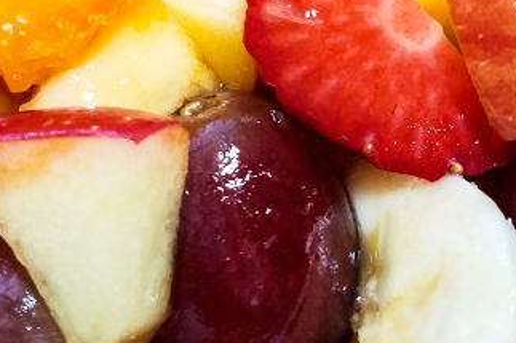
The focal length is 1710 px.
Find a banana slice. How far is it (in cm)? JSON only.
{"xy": [438, 342], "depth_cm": 13.9}
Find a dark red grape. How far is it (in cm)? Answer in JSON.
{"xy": [258, 256], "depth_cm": 13.9}
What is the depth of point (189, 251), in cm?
14.1
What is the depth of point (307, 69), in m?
0.144
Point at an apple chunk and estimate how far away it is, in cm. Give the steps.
Position in the image: (85, 212)
Opposite edges: (34, 110), (146, 340)
Apparent size = √((146 − 34)² + (340 − 110)²) = 256 px
Real size ≈ 2.1 cm
Depth = focal length × real size ÷ apparent size = 1710 × 2.1 ÷ 256 = 14.0 cm
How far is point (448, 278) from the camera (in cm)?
14.0
